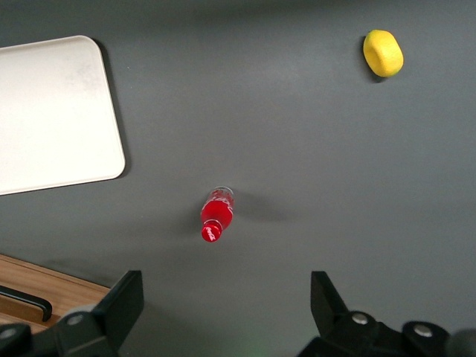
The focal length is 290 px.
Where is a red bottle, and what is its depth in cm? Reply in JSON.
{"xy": [216, 214], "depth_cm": 46.2}
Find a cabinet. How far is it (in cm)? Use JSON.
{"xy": [52, 284], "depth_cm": 58.9}
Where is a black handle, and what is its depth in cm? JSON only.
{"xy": [27, 297], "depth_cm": 51.2}
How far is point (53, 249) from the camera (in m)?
0.61
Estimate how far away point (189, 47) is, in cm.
53.2
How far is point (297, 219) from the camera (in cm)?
59.9
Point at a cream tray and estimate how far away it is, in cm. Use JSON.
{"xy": [52, 111], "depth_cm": 55.5}
